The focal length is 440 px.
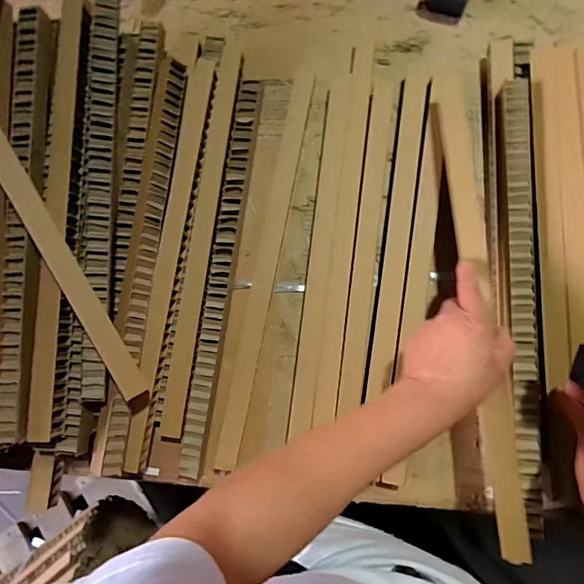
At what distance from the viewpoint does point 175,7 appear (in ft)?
2.077

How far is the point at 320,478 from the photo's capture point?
0.318m

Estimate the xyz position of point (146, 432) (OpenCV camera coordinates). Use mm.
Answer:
(-165, 158, 499)

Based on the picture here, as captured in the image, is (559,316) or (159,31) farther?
(159,31)

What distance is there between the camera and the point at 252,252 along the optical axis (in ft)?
1.823

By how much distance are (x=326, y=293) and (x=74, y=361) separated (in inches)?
11.48

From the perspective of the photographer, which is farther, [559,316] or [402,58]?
[402,58]

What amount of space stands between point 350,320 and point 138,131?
0.357m

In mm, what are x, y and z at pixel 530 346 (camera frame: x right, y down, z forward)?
(250, 57, 463)

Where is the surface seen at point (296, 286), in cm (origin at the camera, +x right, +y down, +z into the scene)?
(0.6, -0.7, 54.9)

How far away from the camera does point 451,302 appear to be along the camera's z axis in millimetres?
437

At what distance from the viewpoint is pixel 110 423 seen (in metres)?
0.470

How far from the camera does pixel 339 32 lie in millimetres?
592

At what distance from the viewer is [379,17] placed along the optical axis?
59.0 cm

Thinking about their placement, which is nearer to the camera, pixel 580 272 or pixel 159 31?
pixel 580 272

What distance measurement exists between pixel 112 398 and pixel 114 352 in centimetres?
6.5

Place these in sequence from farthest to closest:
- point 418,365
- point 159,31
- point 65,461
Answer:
point 159,31 → point 65,461 → point 418,365

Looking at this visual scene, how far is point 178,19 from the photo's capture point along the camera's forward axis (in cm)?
62.7

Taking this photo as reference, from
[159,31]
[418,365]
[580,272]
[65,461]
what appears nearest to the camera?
[418,365]

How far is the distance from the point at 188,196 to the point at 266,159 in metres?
0.112

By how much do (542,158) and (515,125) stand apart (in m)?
0.049

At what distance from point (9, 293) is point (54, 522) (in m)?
0.866

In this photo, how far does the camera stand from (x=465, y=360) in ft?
1.240
